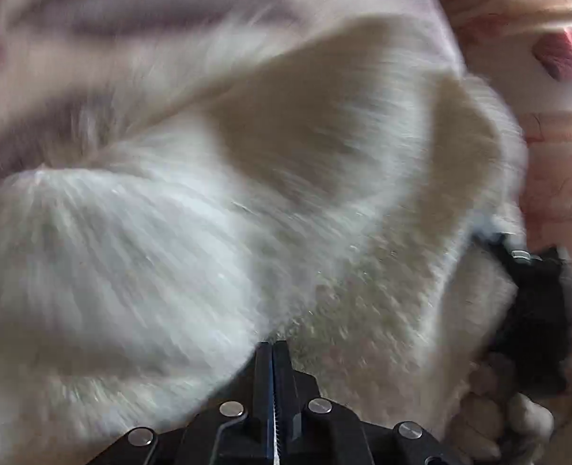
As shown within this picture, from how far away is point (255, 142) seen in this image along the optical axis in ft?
0.408

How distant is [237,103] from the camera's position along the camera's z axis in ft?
0.408

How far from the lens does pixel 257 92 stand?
127 millimetres

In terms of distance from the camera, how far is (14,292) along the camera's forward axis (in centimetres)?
6.6

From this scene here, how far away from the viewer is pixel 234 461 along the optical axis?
0.057 m

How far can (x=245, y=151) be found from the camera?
123mm
